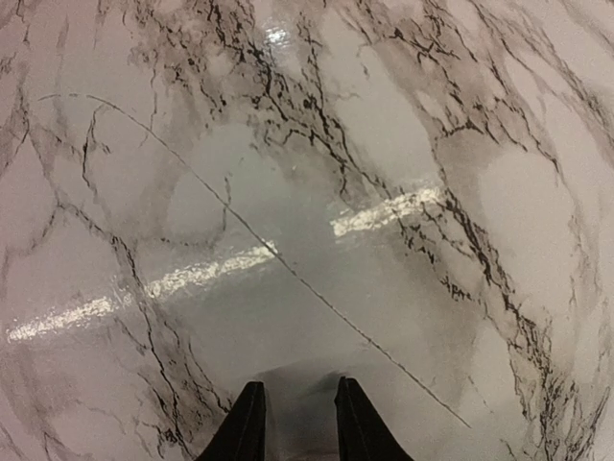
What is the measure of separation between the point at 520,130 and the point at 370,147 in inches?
2.35

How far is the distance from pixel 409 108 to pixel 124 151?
0.318 feet

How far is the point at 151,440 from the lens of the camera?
9.5 cm

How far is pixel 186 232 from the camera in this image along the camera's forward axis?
99 millimetres

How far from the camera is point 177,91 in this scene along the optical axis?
10.2 centimetres

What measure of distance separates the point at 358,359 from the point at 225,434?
47mm

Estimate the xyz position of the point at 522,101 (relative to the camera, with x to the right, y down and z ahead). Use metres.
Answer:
(0.085, -0.048, 0.100)

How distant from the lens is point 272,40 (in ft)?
0.336

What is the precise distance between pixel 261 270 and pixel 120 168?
6.0 centimetres

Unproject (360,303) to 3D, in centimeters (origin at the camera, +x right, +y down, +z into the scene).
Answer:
(1.8, 2.3, 9.7)

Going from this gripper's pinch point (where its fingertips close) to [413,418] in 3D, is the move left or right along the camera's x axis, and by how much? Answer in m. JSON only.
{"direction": "right", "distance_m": 0.037}

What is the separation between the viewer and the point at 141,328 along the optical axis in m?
0.097

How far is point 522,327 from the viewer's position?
95 millimetres

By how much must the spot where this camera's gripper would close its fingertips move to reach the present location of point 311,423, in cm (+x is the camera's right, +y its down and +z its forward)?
(0.3, 1.1, 0.1)

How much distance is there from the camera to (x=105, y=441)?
95 mm

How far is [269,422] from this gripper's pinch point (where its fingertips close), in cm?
1.6

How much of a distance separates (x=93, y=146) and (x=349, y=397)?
11.7 cm

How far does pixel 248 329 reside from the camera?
97 millimetres

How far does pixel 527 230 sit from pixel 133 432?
0.158 metres

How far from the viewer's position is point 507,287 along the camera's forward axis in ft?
0.315

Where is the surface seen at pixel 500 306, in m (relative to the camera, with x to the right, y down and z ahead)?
(0.068, 0.027, 0.096)

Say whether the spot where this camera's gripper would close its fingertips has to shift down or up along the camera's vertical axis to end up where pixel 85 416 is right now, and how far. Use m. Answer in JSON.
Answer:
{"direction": "down", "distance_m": 0.021}
